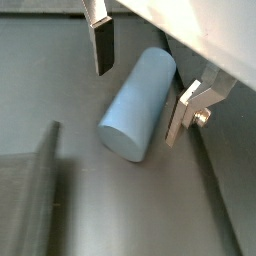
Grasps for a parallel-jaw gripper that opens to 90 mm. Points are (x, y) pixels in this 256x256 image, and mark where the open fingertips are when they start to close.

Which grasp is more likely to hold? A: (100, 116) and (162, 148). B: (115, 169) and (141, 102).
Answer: A

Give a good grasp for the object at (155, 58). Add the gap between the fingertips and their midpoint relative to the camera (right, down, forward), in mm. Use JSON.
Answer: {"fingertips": [[116, 90], [172, 118]], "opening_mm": 64, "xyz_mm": [19, -20, 165]}

